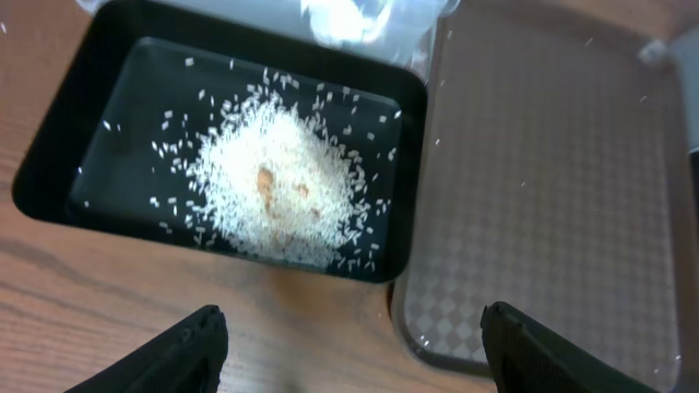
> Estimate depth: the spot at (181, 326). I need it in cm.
7.6 centimetres
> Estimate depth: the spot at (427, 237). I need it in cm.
31.1 centimetres
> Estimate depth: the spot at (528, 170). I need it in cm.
34.9 centimetres
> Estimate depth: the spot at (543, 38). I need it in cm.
39.7 centimetres
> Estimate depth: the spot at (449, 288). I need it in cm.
30.3 centimetres
